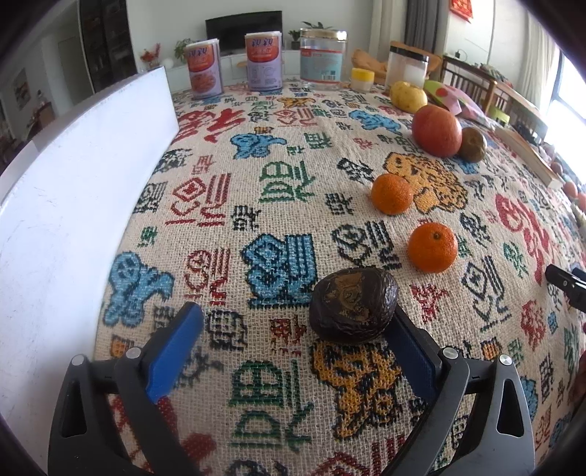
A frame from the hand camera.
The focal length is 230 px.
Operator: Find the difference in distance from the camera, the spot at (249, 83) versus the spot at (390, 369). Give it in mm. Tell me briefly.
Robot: 250 millimetres behind.
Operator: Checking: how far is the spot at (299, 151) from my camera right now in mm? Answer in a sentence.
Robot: I'd estimate 209 millimetres.
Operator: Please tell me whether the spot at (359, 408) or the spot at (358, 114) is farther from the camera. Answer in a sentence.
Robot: The farther one is the spot at (358, 114).
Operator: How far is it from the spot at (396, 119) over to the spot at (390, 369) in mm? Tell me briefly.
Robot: Estimated: 328 millimetres.
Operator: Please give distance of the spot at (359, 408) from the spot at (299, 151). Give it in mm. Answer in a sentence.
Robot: That's roughly 212 millimetres.
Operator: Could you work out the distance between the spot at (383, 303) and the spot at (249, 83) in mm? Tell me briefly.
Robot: Around 429 millimetres.
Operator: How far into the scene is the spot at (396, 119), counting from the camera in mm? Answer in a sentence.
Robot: The camera is 277 millimetres from the spot at (396, 119).
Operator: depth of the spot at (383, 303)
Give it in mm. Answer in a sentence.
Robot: It's 84 millimetres away.
